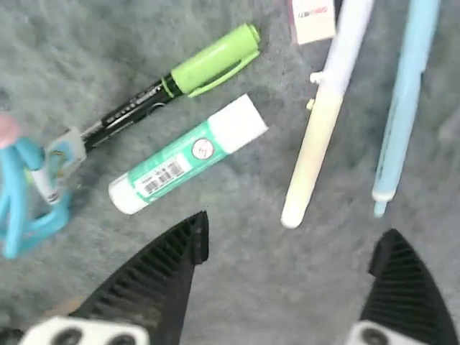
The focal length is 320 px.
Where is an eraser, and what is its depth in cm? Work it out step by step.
Location: (313, 14)
Edges: (293, 22), (335, 20)
Size in pixels = sqrt((335 - 293)**2 + (22 - 20)**2) = 42 px
Real size ~ 1.7 cm
Depth = focal length * real size / size in pixels = 320 * 1.7 / 42 = 13.0 cm
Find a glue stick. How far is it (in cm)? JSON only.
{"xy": [188, 157], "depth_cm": 15.1}
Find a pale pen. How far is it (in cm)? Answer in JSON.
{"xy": [320, 129], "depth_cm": 15.9}
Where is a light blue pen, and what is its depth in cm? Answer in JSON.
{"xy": [402, 100], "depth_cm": 15.6}
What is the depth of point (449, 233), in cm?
18.5
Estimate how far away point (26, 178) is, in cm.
14.0
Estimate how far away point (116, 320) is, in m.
0.078
